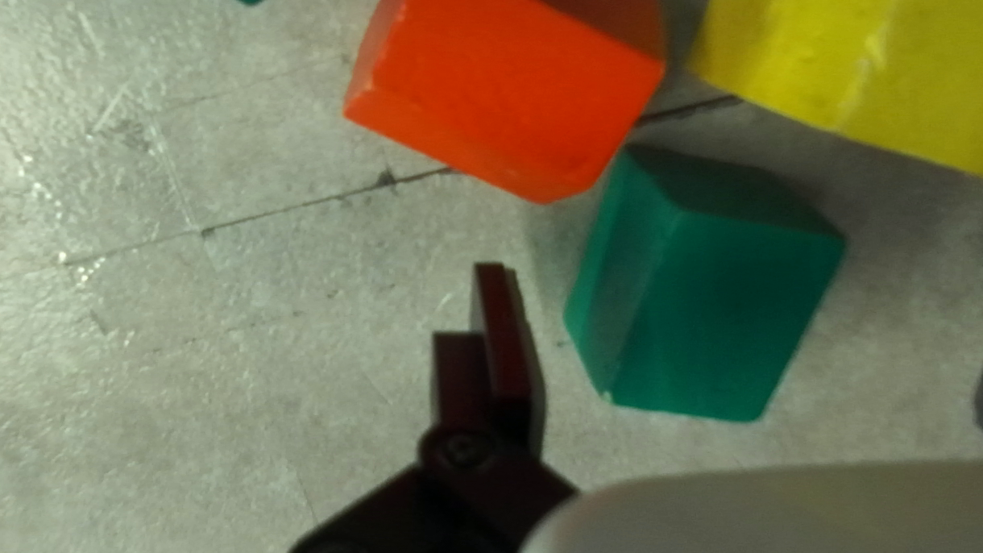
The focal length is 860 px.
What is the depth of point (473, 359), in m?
0.132
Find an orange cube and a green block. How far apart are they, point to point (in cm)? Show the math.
Orange cube: at (512, 53), depth ≈ 12.7 cm
Green block: at (711, 255), depth ≈ 14.7 cm
Gap in the image plane ≈ 4.7 cm
Depth gap = 14.7 - 12.7 = 2.0 cm
Straight-line distance = sqrt(gap in the image plane^2 + depth gap^2) = sqrt(4.7^2 + 2.0^2) = 5.1 cm
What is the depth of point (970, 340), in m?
0.195
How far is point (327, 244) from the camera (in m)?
0.179
